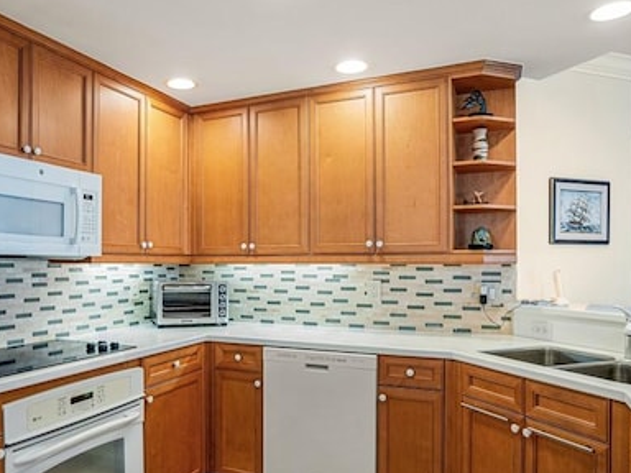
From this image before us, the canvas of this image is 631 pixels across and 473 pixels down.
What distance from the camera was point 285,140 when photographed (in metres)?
3.13

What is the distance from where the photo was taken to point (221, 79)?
2870mm

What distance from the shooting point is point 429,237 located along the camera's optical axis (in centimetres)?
285

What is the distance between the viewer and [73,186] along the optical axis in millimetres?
2262

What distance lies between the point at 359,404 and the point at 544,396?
0.85m

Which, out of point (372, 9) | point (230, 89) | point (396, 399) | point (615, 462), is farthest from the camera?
point (230, 89)

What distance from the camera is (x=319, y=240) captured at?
303 centimetres

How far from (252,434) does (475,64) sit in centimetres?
221

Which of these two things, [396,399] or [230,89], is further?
[230,89]

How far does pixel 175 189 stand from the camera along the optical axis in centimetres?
316

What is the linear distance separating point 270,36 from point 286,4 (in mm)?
299

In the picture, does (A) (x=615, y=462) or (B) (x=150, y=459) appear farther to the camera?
(B) (x=150, y=459)

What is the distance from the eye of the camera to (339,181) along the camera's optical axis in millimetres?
3021

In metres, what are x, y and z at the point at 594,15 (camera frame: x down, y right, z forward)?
(-0.87, 1.09, 2.32)

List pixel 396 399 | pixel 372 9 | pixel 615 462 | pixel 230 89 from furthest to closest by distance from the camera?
1. pixel 230 89
2. pixel 396 399
3. pixel 372 9
4. pixel 615 462

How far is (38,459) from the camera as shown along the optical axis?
172 cm

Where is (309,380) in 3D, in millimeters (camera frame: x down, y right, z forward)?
(733, -36, 2654)

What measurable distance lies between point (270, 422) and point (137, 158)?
5.26 feet

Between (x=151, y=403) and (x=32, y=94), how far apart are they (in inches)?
58.7

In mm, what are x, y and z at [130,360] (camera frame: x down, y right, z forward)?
(557, -830, 2242)

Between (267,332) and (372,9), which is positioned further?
(267,332)

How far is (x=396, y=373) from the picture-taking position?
256 cm

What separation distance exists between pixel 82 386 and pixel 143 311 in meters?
1.34
